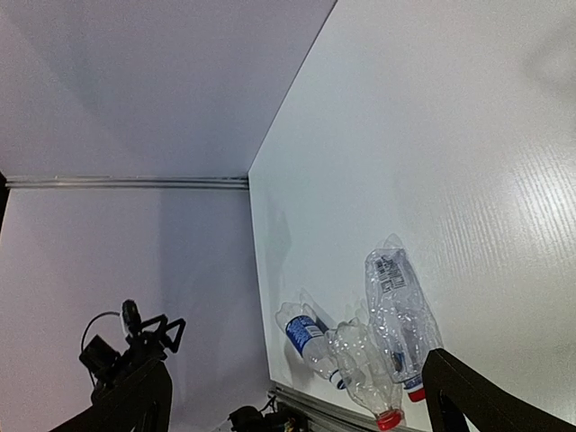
Operator: So is the blue-labelled Pepsi bottle near (309, 335) left of the fingers, or right of them?
Robot: right
Operator: Along the tool's pointing axis, how far past the tip is the blue-labelled Pepsi bottle near (309, 335)?
Robot: 11.5 inches
